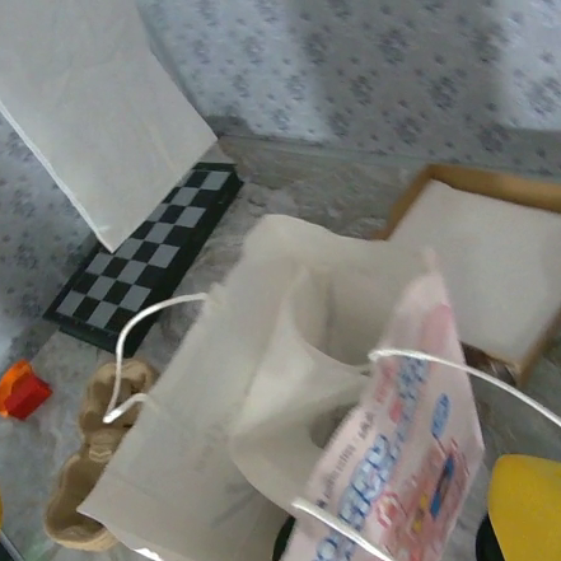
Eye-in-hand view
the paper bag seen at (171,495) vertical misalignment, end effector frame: down 164mm
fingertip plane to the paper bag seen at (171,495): 149mm
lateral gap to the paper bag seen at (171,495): left 42mm
